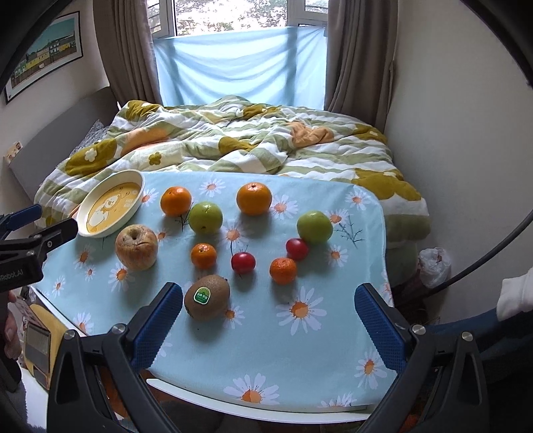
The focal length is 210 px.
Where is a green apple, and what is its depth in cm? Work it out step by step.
Position in the image: (315, 229)
Edge pixels: (297, 230), (331, 224)
Span in pixels = sqrt((331 - 297)**2 + (230 - 224)**2) = 35 px
True span ~ 4.9 cm
Depth = focal length * true span / span in pixels = 210 * 4.9 / 35 = 29.4 cm
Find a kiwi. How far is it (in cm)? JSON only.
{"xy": [206, 299], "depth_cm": 22.2}
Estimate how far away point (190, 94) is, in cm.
132.5
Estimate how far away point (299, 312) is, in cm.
24.4
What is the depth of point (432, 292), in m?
0.51
